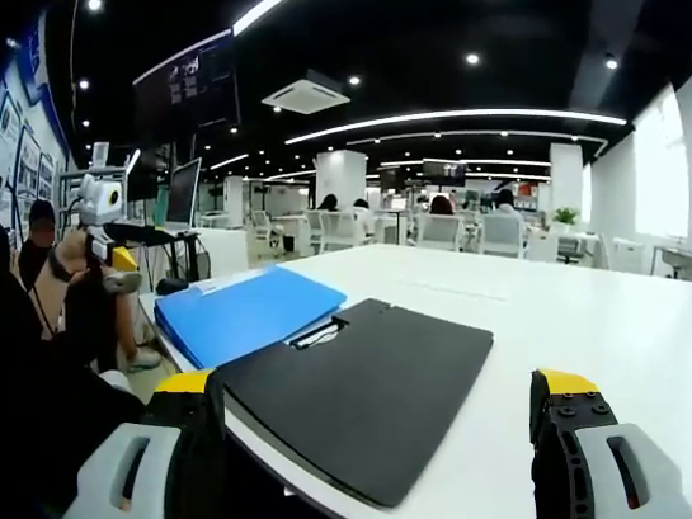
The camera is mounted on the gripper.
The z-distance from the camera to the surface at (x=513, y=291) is 2.0 feet.
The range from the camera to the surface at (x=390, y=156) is 19.1 feet.
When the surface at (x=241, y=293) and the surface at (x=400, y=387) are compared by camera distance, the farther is the surface at (x=241, y=293).
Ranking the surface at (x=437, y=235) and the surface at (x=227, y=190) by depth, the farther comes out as the surface at (x=227, y=190).
